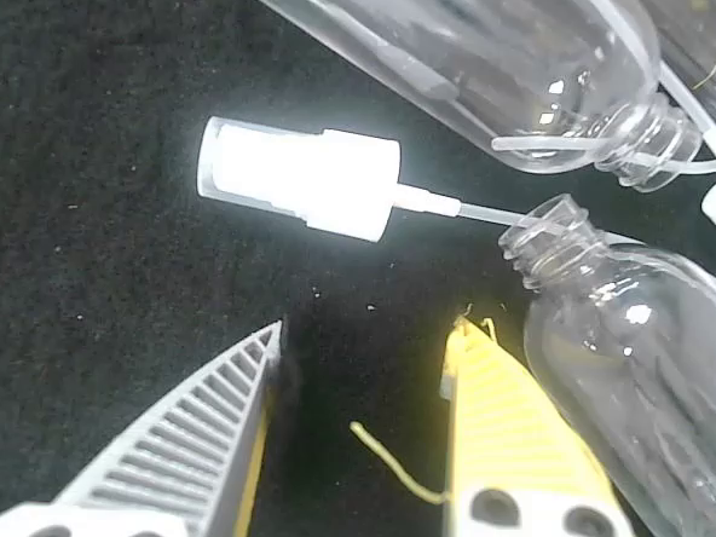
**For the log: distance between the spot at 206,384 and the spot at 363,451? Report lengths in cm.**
6.4 cm

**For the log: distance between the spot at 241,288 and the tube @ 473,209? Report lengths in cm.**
6.6 cm

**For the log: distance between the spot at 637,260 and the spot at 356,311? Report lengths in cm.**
6.8 cm

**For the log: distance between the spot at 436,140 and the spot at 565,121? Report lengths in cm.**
3.6 cm

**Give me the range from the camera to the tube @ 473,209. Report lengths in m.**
0.151 m

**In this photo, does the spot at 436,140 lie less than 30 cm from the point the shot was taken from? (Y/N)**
Y

